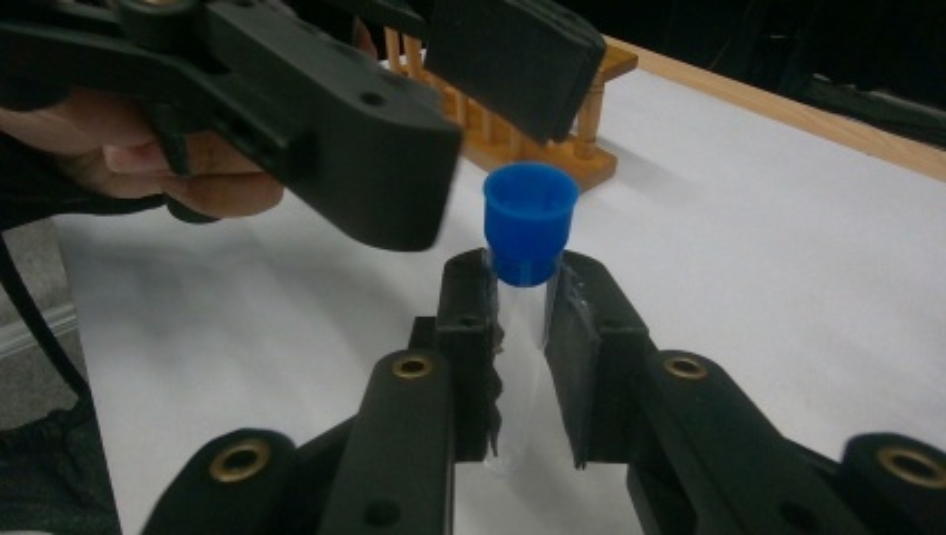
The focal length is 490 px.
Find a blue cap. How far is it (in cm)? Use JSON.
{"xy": [529, 221], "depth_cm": 7.0}
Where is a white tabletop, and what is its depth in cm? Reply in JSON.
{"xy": [757, 244], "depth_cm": 29.3}
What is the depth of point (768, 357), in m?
0.234
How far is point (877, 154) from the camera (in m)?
0.398
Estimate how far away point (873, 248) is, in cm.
28.8
